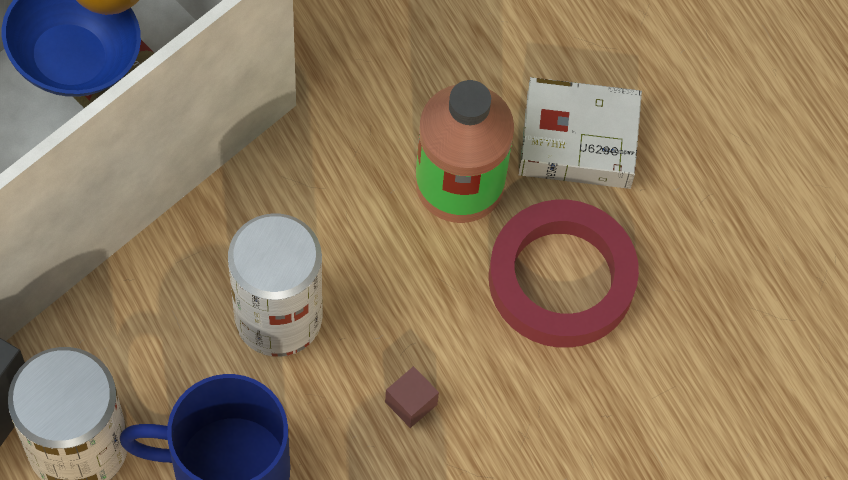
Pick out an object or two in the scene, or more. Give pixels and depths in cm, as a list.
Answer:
- can (276,284): 153.4 cm

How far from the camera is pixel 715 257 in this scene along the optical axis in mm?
1689

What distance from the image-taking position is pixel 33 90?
5.646ft

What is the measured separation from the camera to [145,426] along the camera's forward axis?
5.033ft

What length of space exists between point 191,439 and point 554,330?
280 millimetres

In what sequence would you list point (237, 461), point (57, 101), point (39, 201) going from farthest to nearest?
point (57, 101) > point (237, 461) > point (39, 201)

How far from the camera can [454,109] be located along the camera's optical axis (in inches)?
61.92

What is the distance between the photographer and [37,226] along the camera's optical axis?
1.534 metres

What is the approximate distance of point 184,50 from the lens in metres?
1.503

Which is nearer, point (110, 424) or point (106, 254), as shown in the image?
point (110, 424)

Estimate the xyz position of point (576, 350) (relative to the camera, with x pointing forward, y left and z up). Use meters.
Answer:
(1.654, -0.115, -0.083)

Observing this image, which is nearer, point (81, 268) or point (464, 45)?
point (81, 268)

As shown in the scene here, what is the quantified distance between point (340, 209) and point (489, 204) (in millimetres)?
115

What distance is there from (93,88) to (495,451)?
0.396m

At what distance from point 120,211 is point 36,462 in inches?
7.82

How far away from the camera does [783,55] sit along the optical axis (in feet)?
5.783

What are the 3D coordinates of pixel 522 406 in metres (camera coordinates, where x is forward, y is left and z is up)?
(1.635, -0.073, -0.124)

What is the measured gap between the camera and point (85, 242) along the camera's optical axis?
1.616 m
